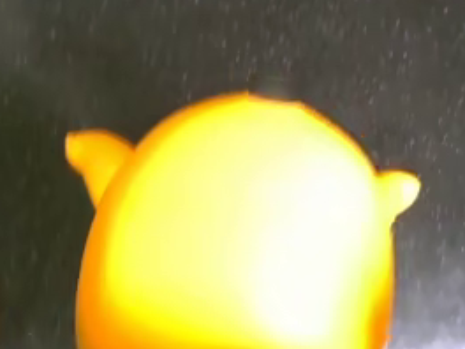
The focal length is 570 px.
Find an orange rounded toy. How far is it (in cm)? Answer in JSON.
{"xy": [235, 275], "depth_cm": 8.6}
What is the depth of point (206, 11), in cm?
23.3
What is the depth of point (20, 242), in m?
0.22
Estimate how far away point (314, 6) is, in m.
0.23
